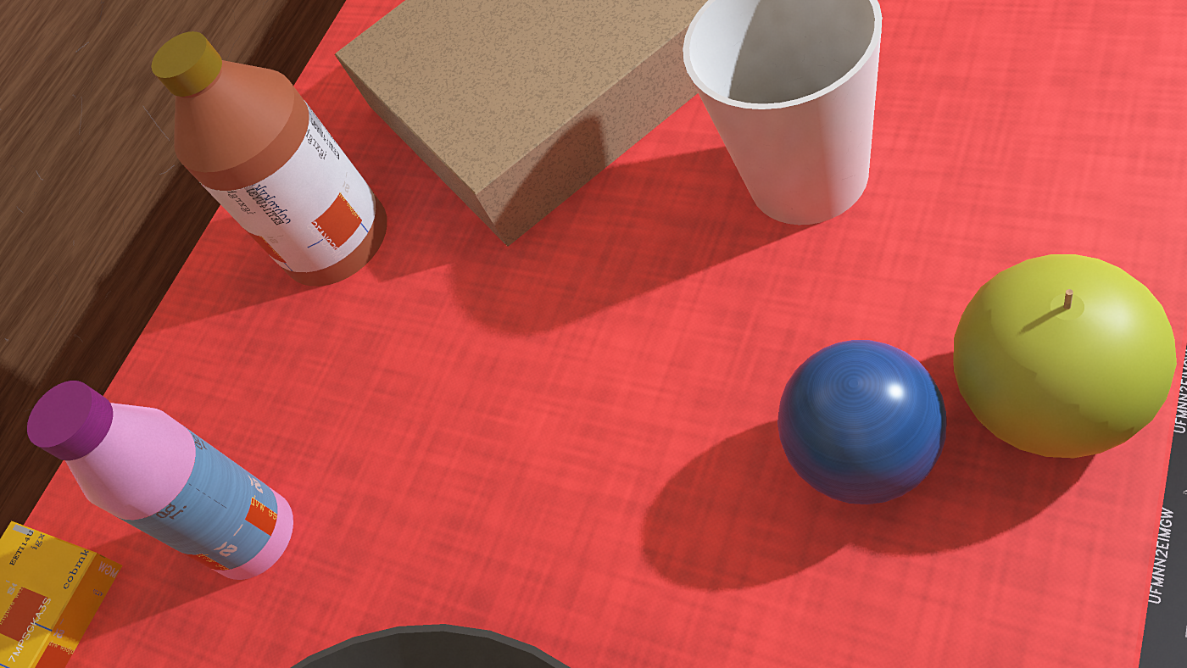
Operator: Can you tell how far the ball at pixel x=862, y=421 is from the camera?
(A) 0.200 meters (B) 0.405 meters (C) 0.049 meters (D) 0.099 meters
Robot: (B) 0.405 meters
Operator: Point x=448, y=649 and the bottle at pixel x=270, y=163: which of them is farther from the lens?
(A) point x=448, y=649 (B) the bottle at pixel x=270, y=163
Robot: (B) the bottle at pixel x=270, y=163
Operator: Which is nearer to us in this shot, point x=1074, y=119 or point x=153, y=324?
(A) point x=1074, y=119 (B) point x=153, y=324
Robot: (A) point x=1074, y=119
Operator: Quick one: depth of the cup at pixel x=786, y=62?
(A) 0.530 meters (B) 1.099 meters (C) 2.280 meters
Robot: (A) 0.530 meters
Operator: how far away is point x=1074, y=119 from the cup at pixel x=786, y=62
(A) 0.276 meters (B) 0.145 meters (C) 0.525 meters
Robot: (B) 0.145 meters
